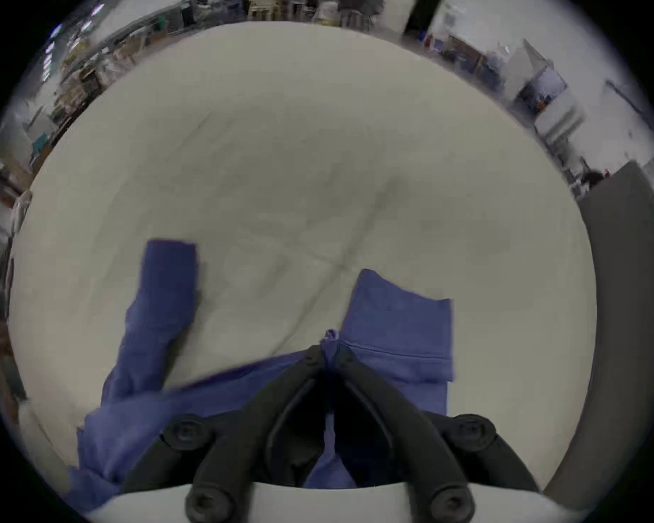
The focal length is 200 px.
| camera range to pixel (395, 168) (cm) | 18 |
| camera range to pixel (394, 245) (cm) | 16 |
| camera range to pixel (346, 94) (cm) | 22 |
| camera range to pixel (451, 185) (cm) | 19 |
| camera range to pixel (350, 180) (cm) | 17 |
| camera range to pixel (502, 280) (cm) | 17 |
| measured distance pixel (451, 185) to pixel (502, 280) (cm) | 12 |
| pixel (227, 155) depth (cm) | 16 |
